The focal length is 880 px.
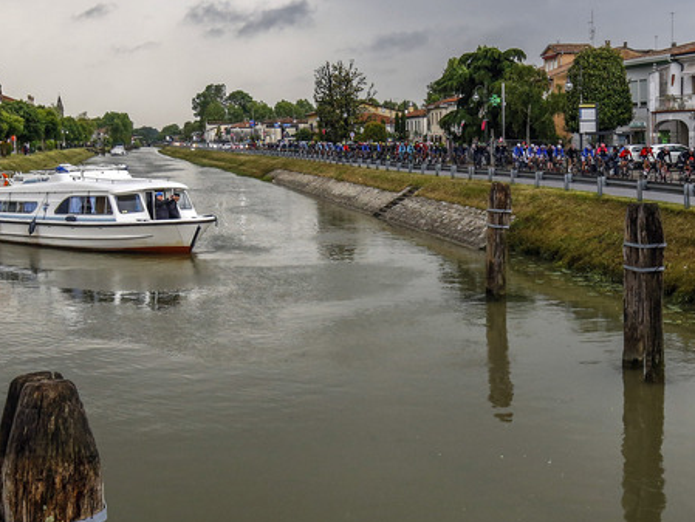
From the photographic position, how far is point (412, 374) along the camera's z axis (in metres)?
15.9

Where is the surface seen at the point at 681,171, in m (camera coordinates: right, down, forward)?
(13.99, -3.75, 36.62)

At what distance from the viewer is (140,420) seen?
13.5 m

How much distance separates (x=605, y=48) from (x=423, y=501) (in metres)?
64.9

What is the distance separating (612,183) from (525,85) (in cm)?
4188

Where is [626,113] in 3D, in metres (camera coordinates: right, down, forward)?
(21.25, -11.21, 66.78)

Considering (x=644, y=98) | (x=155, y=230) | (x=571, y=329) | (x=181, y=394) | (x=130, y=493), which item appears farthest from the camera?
(x=644, y=98)

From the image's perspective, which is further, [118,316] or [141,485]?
[118,316]

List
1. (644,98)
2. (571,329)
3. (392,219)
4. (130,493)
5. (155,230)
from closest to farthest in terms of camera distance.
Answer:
(130,493)
(571,329)
(155,230)
(392,219)
(644,98)

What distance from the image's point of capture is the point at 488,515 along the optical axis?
1004 centimetres

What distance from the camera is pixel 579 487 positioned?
10.8 m

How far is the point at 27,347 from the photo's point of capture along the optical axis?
60.1ft

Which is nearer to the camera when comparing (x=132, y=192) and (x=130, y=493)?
(x=130, y=493)

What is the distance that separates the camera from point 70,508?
5014mm

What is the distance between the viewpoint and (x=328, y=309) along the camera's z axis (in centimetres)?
2205

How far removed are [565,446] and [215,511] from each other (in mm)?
4945

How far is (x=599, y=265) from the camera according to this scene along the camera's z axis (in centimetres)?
2552

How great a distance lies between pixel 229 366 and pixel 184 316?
5.24m

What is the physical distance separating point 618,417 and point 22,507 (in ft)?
33.9

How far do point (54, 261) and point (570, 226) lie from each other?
18098 mm

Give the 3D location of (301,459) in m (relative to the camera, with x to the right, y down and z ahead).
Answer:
(-0.62, 2.63, 11.84)

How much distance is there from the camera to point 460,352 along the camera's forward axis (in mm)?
17565

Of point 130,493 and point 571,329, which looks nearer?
point 130,493
